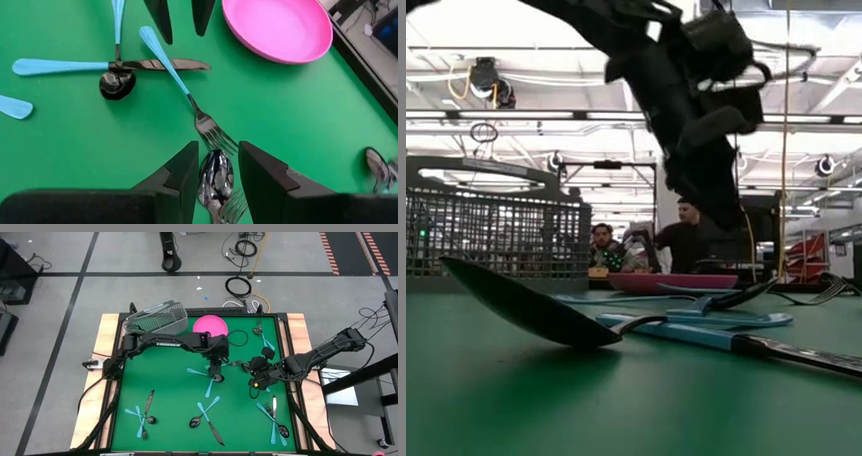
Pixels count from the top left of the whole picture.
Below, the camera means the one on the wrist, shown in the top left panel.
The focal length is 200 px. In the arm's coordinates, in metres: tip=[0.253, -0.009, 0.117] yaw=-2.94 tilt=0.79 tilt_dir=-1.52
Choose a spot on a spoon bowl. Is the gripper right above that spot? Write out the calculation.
Spoon bowl: pixel (215, 175)
Spot straight below the gripper: (192, 175)
Error right in the image: about 0.024 m
Error up in the image: about -0.001 m
Image right, in the arm's axes = (cos(yaw), sin(yaw)) = (cos(-2.94), sin(-2.94)) = (-0.980, -0.200)
Image up, in the arm's axes = (-sin(yaw), cos(yaw)) = (0.200, -0.980)
Move = error right * image right + error up * image up = 0.024 * (-0.980, -0.200) + (-0.001) * (0.200, -0.980) = (-0.024, -0.004) m
New position = tip + move = (0.253, -0.009) + (-0.024, -0.004) = (0.229, -0.013) m
Distance to move = sqrt((-0.024)^2 + (-0.004)^2) = 0.024 m
Lined up (within 0.02 m)? 0.024 >= 0.02, so no
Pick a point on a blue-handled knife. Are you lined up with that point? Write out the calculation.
Blue-handled knife: pixel (149, 65)
Spot straight below the gripper: (192, 175)
Error right in the image: about -0.059 m
Error up in the image: about 0.132 m
Image right, in the arm's axes = (cos(yaw), sin(yaw)) = (cos(-2.94), sin(-2.94)) = (-0.980, -0.200)
Image up, in the arm's axes = (-sin(yaw), cos(yaw)) = (0.200, -0.980)
Move = error right * image right + error up * image up = -0.059 * (-0.980, -0.200) + 0.132 * (0.200, -0.980) = (0.084, -0.118) m
New position = tip + move = (0.253, -0.009) + (0.084, -0.118) = (0.337, -0.127) m
Distance to move = sqrt(0.084^2 + (-0.118)^2) = 0.145 m
Lined up (within 0.02 m)? 0.145 >= 0.02, so no
